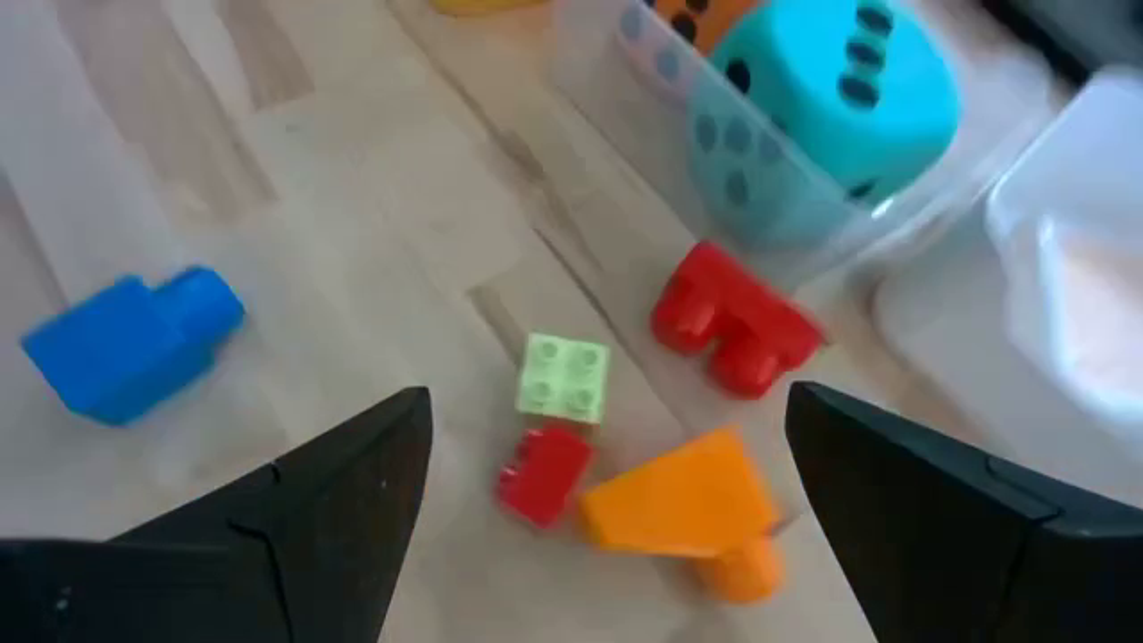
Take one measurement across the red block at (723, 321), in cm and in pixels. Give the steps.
True span ≈ 6.0 cm
Edge pixels: (670, 278), (786, 371)
Span in pixels = √((786 - 670)² + (371 - 278)²) = 149 px
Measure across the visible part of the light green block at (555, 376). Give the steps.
True span ≈ 3.1 cm
Edge pixels: (522, 371), (603, 385)
Span in pixels = √((603 - 522)² + (385 - 371)²) = 82 px
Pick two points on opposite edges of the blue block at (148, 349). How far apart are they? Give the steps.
True span ≈ 4.2 cm
Edge pixels: (107, 287), (176, 391)
Span in pixels = √((176 - 107)² + (391 - 287)²) = 125 px
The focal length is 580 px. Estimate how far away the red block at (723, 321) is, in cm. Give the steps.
Depth = focal length × true span / span in pixels = 580 × 6.0 / 149 = 23.4 cm
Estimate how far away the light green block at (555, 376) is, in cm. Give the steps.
Depth = focal length × true span / span in pixels = 580 × 3.1 / 82 = 21.9 cm
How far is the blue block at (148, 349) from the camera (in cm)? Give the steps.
Depth = focal length × true span / span in pixels = 580 × 4.2 / 125 = 19.5 cm
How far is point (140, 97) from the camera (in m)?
0.26
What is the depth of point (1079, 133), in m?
0.25
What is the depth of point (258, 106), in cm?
27.0
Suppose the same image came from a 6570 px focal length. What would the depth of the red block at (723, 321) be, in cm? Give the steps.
Depth = focal length × true span / span in pixels = 6570 × 6.0 / 149 = 264.6 cm
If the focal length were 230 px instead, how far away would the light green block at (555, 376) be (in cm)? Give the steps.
Depth = focal length × true span / span in pixels = 230 × 3.1 / 82 = 8.7 cm
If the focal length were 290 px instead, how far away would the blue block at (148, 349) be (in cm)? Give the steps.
Depth = focal length × true span / span in pixels = 290 × 4.2 / 125 = 9.7 cm
